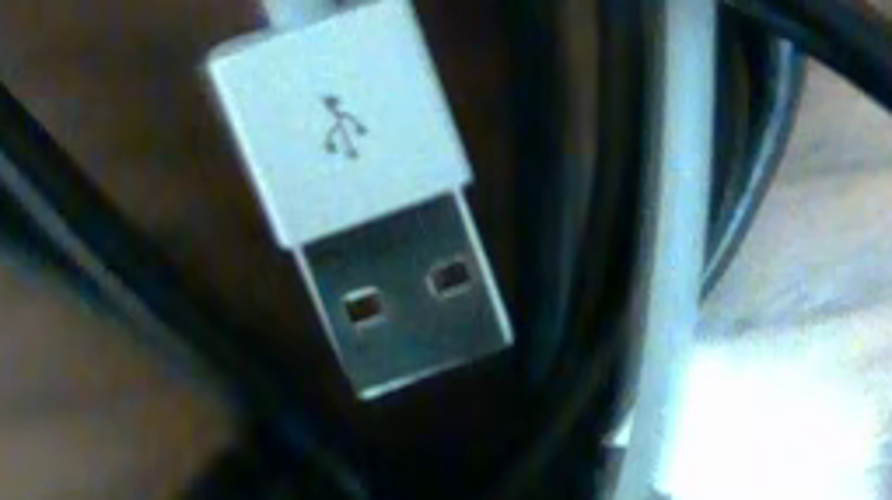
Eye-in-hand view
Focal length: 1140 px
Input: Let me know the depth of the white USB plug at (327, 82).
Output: Looks like 73 millimeters.
